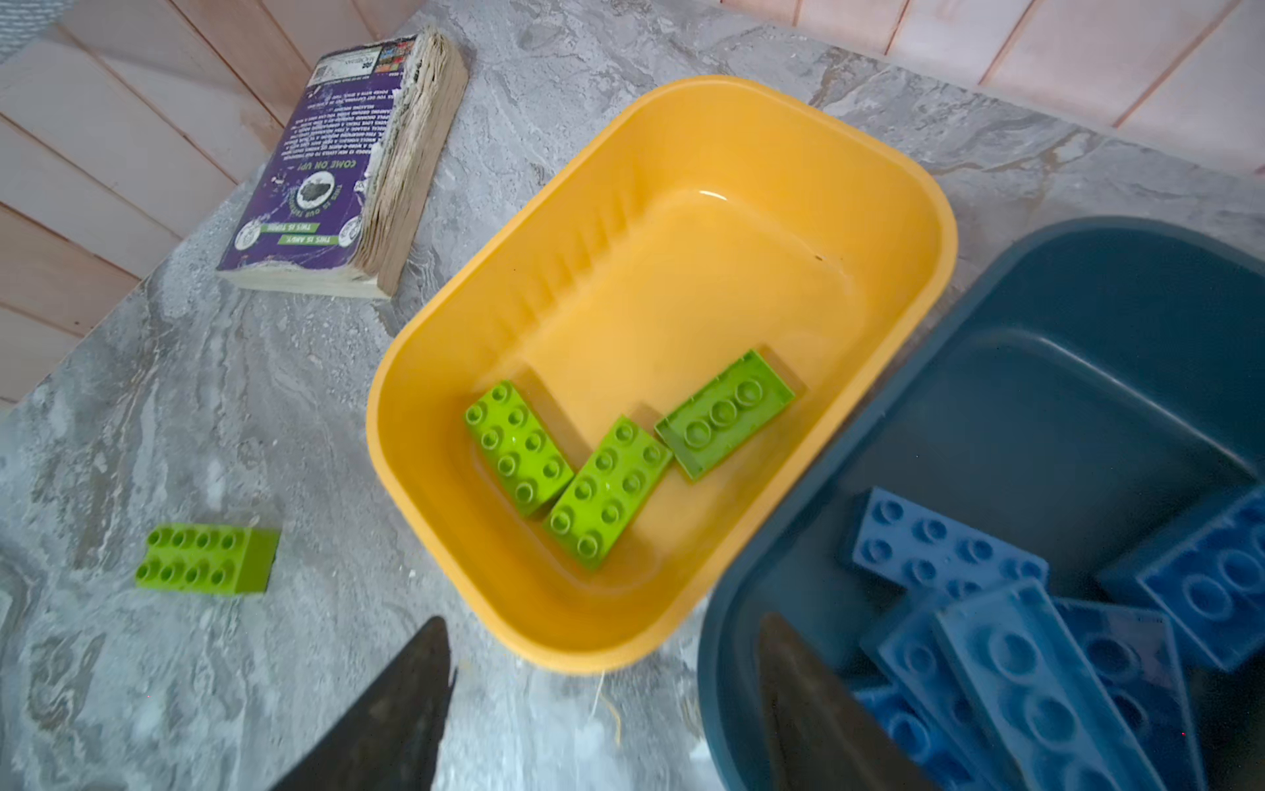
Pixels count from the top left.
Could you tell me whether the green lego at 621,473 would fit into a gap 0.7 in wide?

No.

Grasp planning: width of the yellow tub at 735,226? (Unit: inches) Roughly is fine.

6

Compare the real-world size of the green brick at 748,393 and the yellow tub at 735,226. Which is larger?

yellow tub

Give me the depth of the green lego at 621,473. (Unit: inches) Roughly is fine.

8

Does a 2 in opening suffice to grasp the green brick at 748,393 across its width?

Yes.

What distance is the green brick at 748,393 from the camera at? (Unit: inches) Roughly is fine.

9

